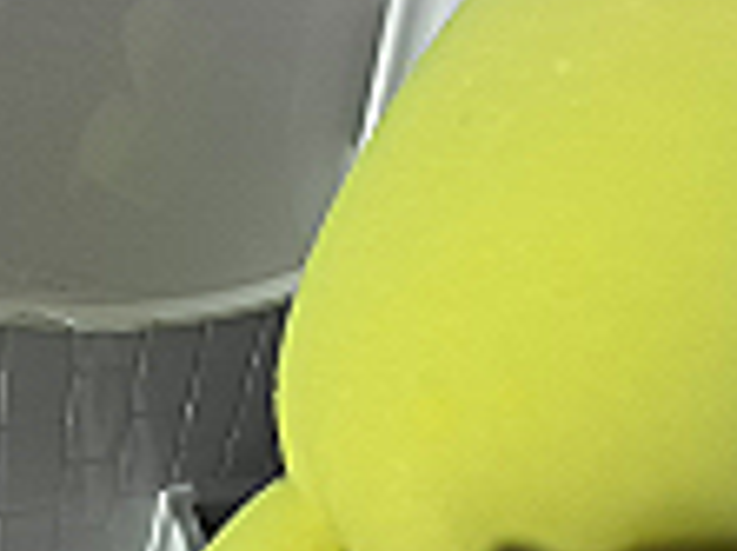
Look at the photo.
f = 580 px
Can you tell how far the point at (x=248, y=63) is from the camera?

Looks like 364mm.

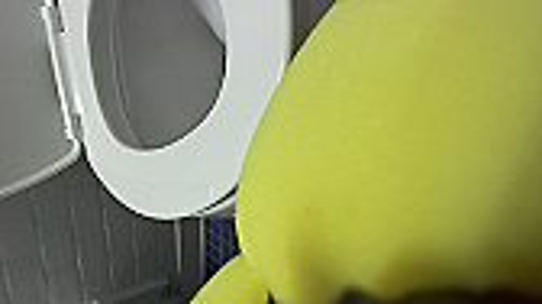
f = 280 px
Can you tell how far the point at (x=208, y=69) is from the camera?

Looks like 499mm.

